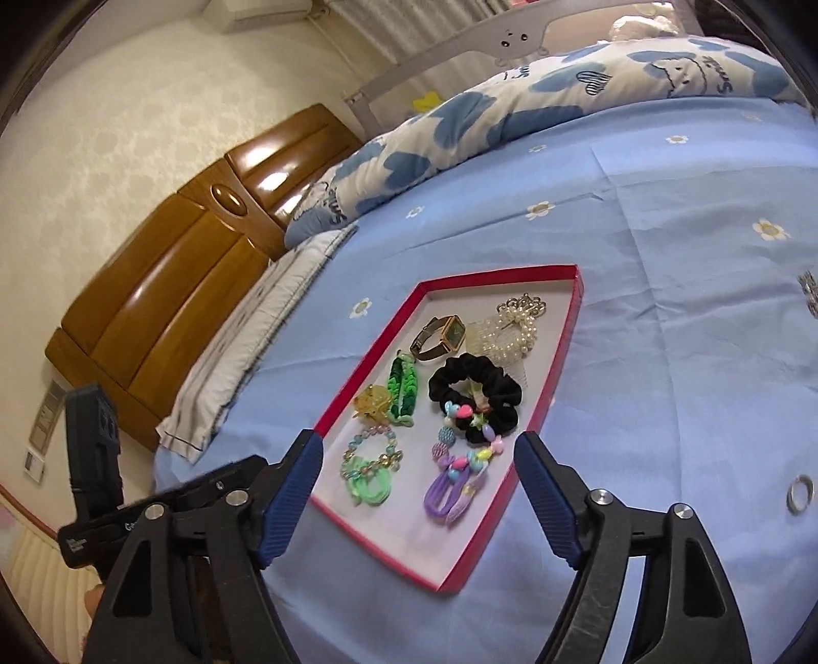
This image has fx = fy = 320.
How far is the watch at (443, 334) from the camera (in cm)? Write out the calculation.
Actual size ≈ 6.0 cm
Edge pixels: (418, 360), (459, 319)
Size in the image = √((459 - 418)² + (360 - 319)²) = 58 px
Distance from the camera = focal length · actual size / size in the image = 320 · 6.0 / 58 = 33.1 cm
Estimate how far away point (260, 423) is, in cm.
44.8
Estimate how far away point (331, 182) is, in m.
0.96
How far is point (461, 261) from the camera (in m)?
0.43
